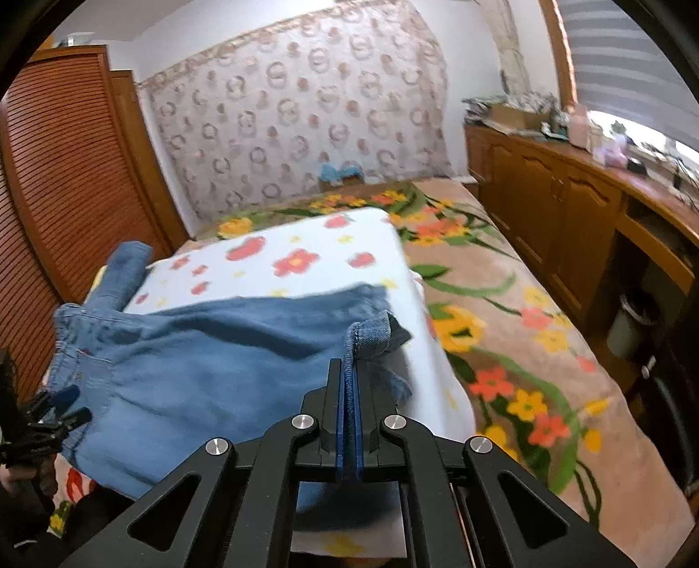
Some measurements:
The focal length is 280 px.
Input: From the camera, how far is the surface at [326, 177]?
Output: 77.2 inches
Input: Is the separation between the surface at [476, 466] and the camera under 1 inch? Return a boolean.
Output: false
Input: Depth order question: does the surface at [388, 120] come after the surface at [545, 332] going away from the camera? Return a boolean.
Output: true
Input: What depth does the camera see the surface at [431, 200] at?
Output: 42.5 inches
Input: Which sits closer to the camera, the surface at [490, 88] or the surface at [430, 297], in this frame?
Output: the surface at [430, 297]
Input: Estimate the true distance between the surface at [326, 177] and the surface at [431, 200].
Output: 43.7 inches
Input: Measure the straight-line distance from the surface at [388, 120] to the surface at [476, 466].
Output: 85.6 inches
